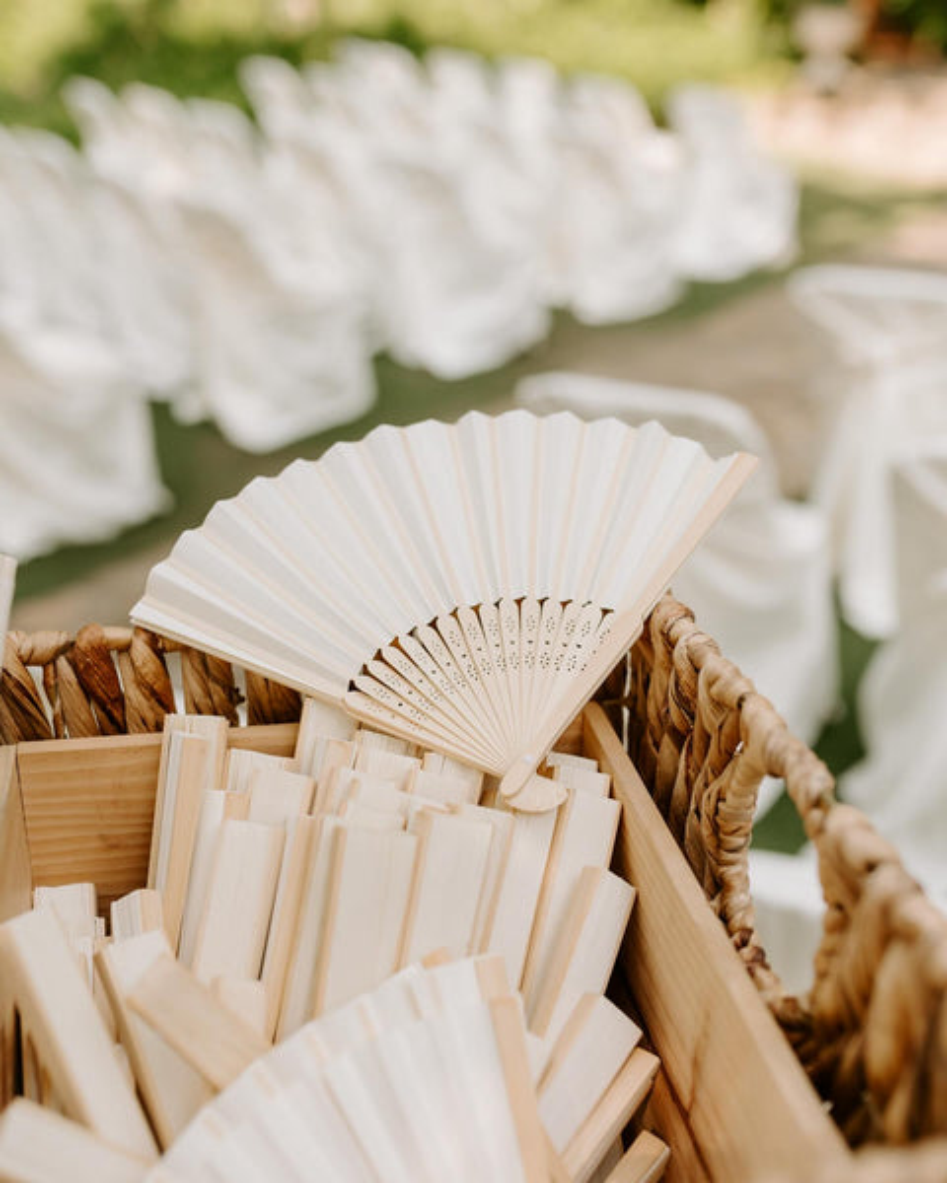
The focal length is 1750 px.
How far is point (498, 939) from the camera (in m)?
1.634
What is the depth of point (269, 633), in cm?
174.2
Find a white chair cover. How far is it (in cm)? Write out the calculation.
Position in the image: (740, 551)
Edge pixels: (622, 381), (835, 700)
Size in pixels = sqrt((835 - 622)**2 + (700 - 381)**2) = 384 px
Physical size ~ 72.3 cm
Distance = focal length * physical size / size in pixels = 1750 * 72.3 / 384 = 329.5 cm
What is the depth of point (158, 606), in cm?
175.8
